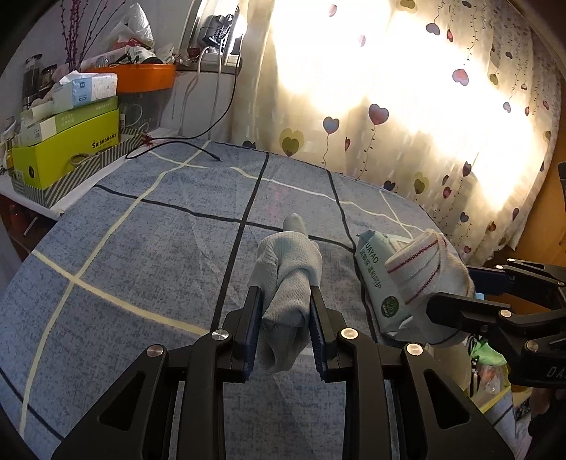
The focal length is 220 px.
Prompt: Range to point (255, 162) in centimeters? Leave out the unit.
Response: 45.6

Prompt: What's the camera depth reading for point (248, 100) in centimeters? Leave out the unit.
Response: 44.6

Prompt: Compared to point (185, 176), how much farther from the lens is point (225, 70) in centimeters? Leave out the unit.
Response: 14.1

Prompt: Is distance camera to point (373, 191) smaller than 30cm?
Response: No

Prompt: Which is farther away in this picture, point (301, 56) or point (236, 328)?
Response: point (301, 56)

